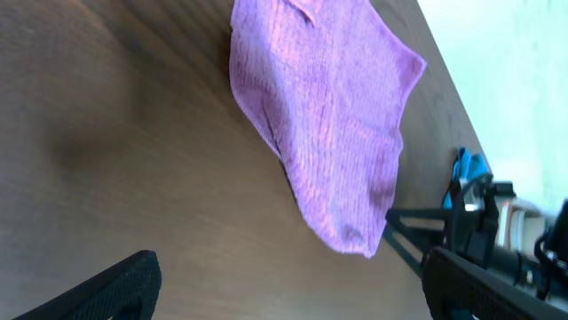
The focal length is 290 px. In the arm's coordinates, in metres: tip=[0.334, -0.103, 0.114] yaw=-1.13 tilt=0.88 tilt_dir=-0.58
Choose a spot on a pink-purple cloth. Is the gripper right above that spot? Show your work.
Pink-purple cloth: at (326, 72)
Going straight down, the gripper lands at: (144, 207)
Offset right in the picture ≈ 0.160 m
Offset up in the picture ≈ 0.111 m
Picture right, in the arm's axes = (cos(yaw), sin(yaw)) = (cos(-1.13), sin(-1.13)) = (0.427, -0.904)
Picture up, in the arm's axes = (-sin(yaw), cos(yaw)) = (0.904, 0.427)
Move = offset right × picture right + offset up × picture up = 0.160 × (0.427, -0.904) + 0.111 × (0.904, 0.427) = (0.169, -0.097) m
Goal = tip + move = (0.334, -0.103) + (0.169, -0.097) = (0.503, -0.200) m
Length of the move = √(0.169² + (-0.097)²) = 0.195 m
Lined up (within 0.02 m)? 0.195 ≥ 0.02, so no
